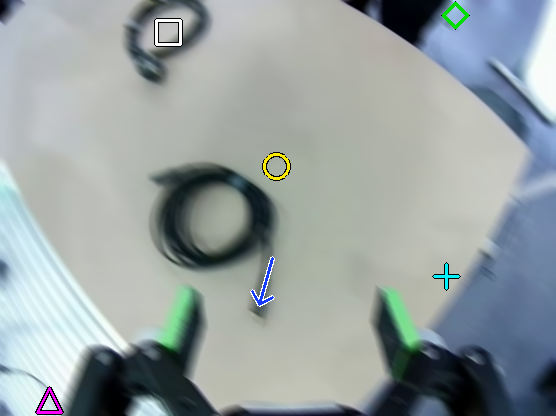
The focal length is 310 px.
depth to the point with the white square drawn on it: 43.4 cm
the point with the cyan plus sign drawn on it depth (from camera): 35.4 cm
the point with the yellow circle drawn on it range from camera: 38.6 cm
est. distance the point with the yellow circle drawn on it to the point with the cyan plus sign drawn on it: 25.8 cm
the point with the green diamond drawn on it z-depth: 145.3 cm
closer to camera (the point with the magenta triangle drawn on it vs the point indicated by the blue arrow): the point indicated by the blue arrow
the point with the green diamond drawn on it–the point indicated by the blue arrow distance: 207.4 cm
